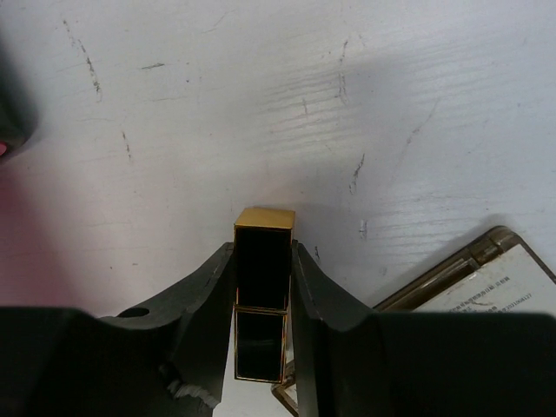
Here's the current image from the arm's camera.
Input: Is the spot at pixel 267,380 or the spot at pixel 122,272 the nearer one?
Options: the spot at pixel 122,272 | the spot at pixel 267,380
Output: the spot at pixel 267,380
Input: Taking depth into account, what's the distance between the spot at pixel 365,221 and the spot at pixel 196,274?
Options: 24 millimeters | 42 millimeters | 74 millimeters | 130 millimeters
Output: 74 millimeters
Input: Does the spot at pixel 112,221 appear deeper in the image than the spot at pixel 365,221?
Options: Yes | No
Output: Yes
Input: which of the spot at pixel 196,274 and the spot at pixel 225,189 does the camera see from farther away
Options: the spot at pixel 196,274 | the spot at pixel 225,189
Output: the spot at pixel 225,189
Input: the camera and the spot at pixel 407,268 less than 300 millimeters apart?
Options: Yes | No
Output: Yes
